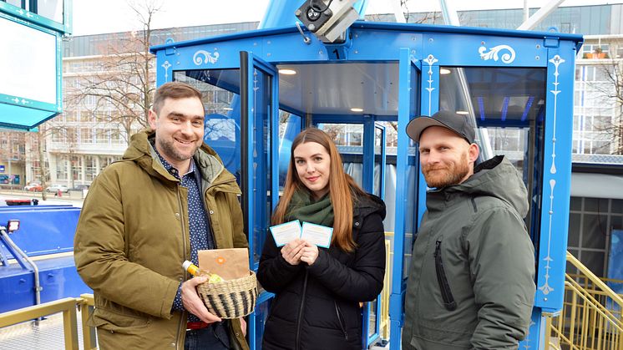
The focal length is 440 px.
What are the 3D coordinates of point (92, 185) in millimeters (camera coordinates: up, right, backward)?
(-49, -982, -1948)

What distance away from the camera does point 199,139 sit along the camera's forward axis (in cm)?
214

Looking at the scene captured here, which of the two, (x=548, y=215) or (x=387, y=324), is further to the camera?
(x=387, y=324)

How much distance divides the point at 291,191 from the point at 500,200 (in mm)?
1141

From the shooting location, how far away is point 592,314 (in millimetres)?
6879

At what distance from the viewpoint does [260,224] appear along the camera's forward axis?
3275mm

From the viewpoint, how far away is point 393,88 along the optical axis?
4512 mm

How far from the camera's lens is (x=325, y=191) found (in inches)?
96.9

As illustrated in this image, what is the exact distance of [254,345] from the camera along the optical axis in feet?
10.6

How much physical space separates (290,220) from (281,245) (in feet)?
0.76

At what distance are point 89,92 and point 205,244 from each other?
16.4 metres

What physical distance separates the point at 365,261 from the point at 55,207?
7.56 meters

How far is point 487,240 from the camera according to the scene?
1787 mm

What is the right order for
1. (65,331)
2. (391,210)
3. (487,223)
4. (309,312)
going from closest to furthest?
1. (487,223)
2. (309,312)
3. (65,331)
4. (391,210)

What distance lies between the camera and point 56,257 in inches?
281

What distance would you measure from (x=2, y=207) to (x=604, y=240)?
38.9 ft

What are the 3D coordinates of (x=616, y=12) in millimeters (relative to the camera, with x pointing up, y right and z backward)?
(13312, 24951, -35562)

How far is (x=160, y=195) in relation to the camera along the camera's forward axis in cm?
203

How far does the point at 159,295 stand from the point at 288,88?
319 cm

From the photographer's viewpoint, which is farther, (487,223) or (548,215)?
(548,215)

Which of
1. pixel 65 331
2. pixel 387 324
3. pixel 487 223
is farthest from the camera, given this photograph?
pixel 387 324

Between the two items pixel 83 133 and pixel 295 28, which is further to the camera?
pixel 83 133

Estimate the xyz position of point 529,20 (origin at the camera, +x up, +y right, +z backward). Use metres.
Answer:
(1.63, 2.29, -4.59)
